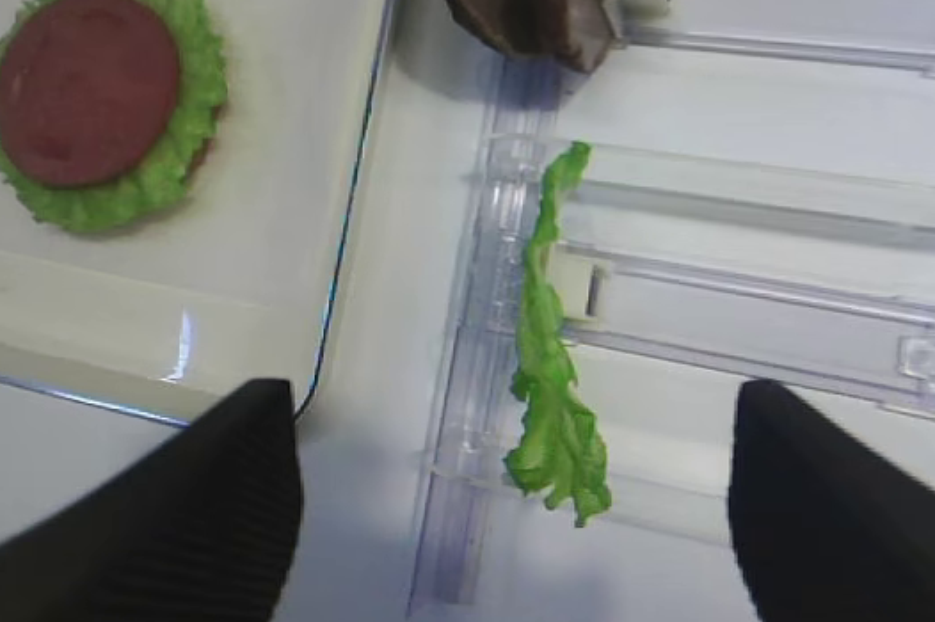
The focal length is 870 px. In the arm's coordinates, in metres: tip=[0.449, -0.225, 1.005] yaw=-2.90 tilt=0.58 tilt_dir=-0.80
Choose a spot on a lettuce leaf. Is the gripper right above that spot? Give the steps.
Lettuce leaf: pixel (553, 361)
Where the gripper would land: (688, 378)
Error right in the image ≈ -0.020 m
Error up in the image ≈ 0.007 m
Image right, in the arm's axes = (cos(yaw), sin(yaw)) = (cos(-2.90), sin(-2.90)) = (-0.971, -0.239)
Image up, in the arm's axes = (-sin(yaw), cos(yaw)) = (0.239, -0.971)
Move = error right × image right + error up × image up = -0.020 × (-0.971, -0.239) + 0.007 × (0.239, -0.971) = (0.021, -0.002) m
New position = tip + move = (0.449, -0.225) + (0.021, -0.002) = (0.470, -0.227) m
Distance to move = √(0.021² + (-0.002)²) = 0.021 m
Lined up (within 0.02 m)? 0.021 ≥ 0.02, so no
